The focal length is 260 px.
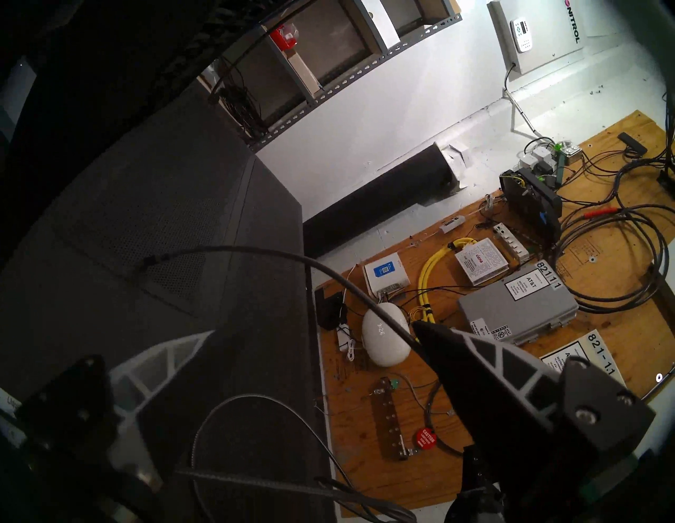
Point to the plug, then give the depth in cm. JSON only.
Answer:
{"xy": [150, 261], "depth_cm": 20.8}

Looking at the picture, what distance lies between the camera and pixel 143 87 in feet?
0.708

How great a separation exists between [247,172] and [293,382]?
35.8cm

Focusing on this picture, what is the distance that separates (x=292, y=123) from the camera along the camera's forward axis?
117.3cm

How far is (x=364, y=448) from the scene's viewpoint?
98.9 cm

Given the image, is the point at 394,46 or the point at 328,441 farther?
the point at 328,441

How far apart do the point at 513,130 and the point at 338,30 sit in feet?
4.119

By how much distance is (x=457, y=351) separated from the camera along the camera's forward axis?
0.084m

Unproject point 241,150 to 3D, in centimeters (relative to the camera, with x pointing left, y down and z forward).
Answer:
(17.9, -20.9, 47.0)

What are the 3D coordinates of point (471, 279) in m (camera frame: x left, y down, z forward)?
(-0.591, 0.086, 1.081)

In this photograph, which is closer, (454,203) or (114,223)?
(114,223)

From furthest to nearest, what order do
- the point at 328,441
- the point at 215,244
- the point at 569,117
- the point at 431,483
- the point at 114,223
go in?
the point at 569,117, the point at 328,441, the point at 431,483, the point at 215,244, the point at 114,223

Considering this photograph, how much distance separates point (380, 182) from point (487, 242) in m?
0.736

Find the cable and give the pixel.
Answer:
[256, 250]

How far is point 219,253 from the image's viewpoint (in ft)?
0.962

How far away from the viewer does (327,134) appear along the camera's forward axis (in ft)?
4.965

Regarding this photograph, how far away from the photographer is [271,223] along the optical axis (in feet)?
1.451

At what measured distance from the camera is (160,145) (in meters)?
0.278

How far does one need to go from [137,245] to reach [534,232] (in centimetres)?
135.6
